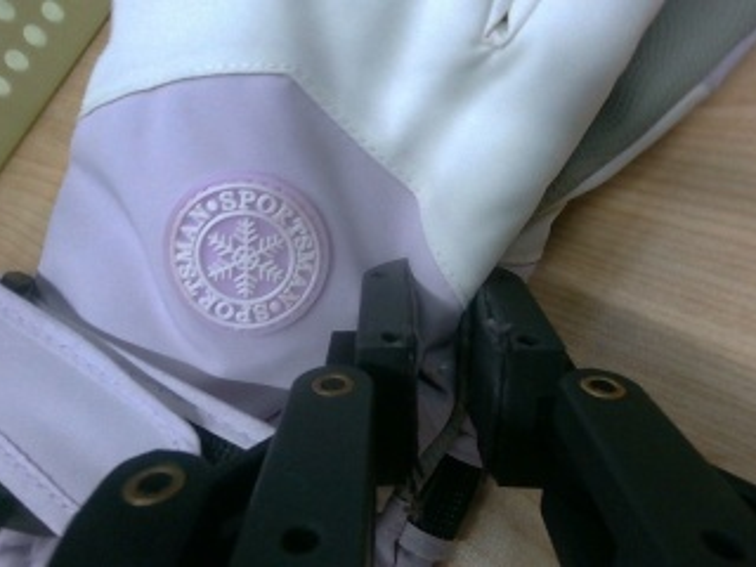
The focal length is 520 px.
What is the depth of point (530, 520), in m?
0.112
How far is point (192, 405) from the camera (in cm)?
8.3
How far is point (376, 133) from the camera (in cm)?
9.3
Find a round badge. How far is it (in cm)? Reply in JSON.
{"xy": [246, 237], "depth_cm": 8.7}
